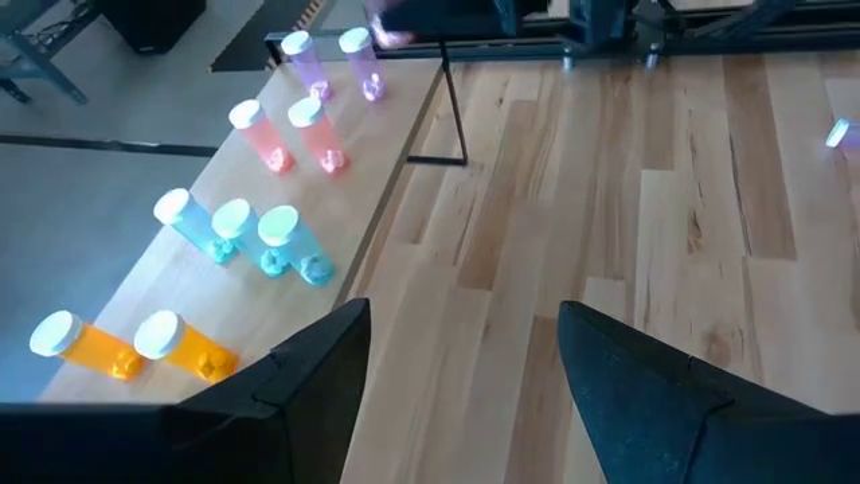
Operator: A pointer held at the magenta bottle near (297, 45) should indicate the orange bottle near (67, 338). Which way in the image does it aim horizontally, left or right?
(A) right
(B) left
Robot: (B) left
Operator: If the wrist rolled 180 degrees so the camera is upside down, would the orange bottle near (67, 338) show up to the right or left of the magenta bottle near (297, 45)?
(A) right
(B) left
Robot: (A) right
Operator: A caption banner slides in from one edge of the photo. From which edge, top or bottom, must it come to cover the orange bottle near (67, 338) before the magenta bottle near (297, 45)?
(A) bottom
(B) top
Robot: (A) bottom
